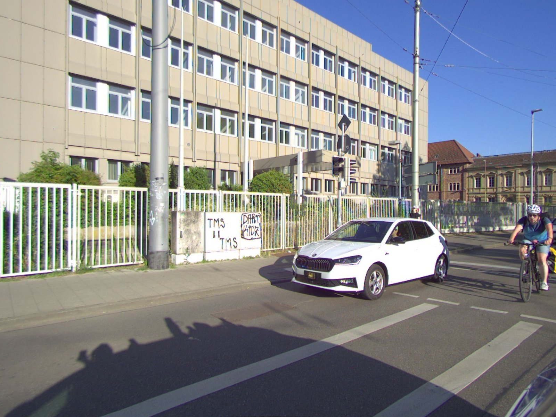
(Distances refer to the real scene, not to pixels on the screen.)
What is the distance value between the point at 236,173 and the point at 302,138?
1041 cm

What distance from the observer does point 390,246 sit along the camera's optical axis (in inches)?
255

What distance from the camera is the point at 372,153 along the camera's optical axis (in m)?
46.7

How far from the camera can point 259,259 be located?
10150mm

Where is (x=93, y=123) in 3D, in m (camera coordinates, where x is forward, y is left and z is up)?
(23.49, 12.72, 5.68)

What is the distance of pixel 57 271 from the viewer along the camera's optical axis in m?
7.56

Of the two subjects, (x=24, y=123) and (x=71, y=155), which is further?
(x=71, y=155)

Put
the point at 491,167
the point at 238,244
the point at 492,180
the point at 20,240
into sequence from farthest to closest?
the point at 492,180 → the point at 491,167 → the point at 238,244 → the point at 20,240

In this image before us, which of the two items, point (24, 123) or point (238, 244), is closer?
point (238, 244)

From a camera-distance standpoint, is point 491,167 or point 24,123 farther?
point 491,167

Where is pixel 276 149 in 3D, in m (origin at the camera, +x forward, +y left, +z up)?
(34.67, 0.21, 5.68)

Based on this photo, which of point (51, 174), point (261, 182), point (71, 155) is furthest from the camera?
point (71, 155)

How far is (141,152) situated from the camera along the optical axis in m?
25.6

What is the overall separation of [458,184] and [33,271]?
8189cm

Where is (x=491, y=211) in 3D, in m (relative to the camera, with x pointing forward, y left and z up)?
(23.37, -14.23, -0.19)

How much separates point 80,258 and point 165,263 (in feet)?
9.11

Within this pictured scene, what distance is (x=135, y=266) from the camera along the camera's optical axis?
8.57 metres

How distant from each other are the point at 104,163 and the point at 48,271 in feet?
60.2

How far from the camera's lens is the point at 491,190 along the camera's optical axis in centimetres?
7090

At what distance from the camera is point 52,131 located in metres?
21.8

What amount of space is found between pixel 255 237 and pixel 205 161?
65.3 feet

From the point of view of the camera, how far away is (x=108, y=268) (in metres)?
8.27

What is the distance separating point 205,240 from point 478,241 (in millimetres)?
13432
